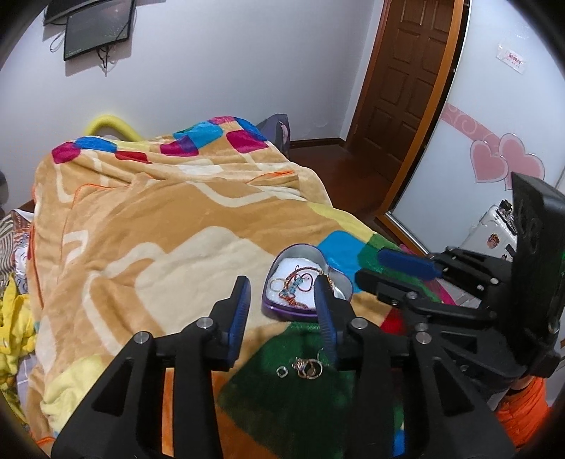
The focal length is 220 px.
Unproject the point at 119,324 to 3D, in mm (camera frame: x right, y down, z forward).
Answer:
(-183, 109, 174)

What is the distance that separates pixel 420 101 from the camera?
4.056 feet

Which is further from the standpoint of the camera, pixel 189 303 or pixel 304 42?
pixel 304 42

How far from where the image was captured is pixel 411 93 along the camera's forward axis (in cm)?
127.2

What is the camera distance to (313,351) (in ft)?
0.65

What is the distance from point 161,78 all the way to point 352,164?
1705 millimetres

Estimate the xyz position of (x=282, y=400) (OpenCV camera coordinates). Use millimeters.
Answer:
(0, 163, 156)

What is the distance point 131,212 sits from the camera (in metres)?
0.27

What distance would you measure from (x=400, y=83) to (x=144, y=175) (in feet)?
6.26

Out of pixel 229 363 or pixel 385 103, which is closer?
pixel 229 363

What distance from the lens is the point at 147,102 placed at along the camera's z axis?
92.4 cm

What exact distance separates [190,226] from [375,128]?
1.95 m

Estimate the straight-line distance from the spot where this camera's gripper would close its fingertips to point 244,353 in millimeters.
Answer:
116

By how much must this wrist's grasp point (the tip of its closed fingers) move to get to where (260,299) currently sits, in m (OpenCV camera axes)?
(-0.025, 0.049, 0.113)

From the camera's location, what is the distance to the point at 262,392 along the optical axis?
0.16m

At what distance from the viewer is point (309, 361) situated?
18.7cm

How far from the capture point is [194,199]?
1.038ft

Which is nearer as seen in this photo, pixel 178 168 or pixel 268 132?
pixel 178 168

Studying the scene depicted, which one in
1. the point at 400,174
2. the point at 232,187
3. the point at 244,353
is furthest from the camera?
the point at 400,174

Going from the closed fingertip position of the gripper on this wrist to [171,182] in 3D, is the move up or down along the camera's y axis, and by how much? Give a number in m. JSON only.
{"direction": "up", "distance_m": 0.111}

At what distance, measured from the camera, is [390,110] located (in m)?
1.52

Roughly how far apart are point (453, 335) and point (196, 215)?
1.044ft

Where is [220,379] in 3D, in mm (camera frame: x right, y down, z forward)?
(-60, 145, 165)

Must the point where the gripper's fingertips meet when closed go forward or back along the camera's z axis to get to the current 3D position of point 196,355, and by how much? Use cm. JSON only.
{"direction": "back", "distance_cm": 7.0}

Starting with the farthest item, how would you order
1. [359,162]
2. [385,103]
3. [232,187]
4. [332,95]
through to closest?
[359,162] → [332,95] → [385,103] → [232,187]

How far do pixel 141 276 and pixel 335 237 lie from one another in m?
0.29

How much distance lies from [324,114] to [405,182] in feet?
3.59
